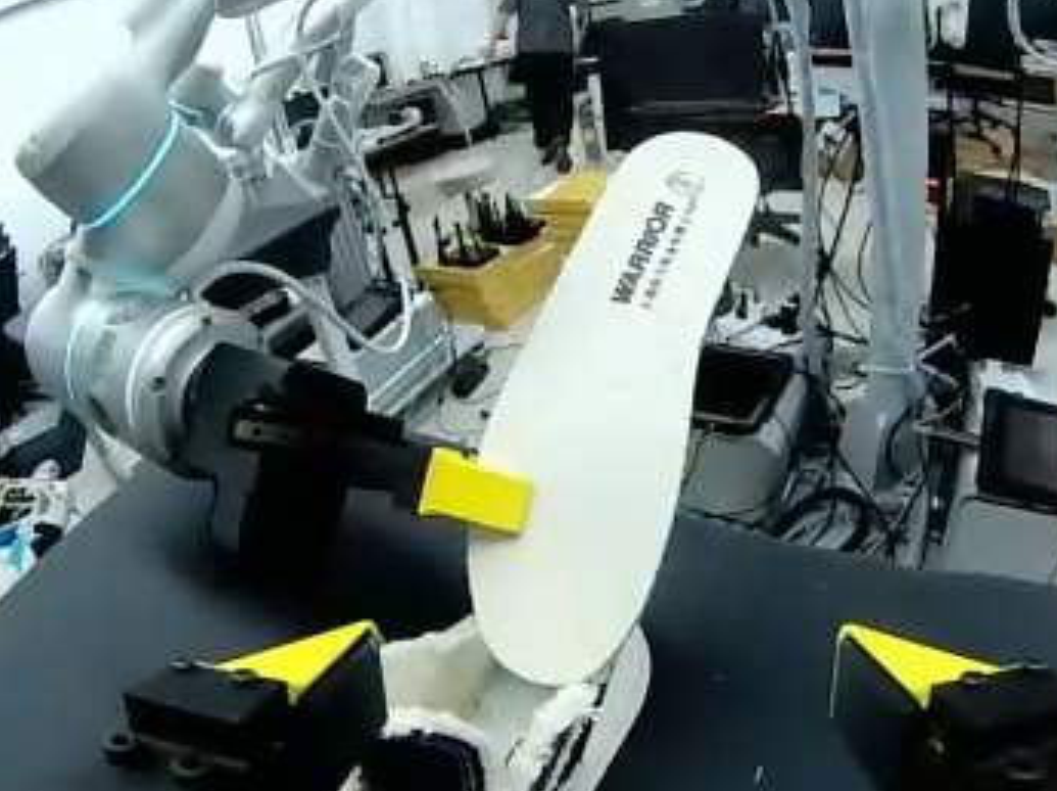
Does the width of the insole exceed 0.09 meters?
no
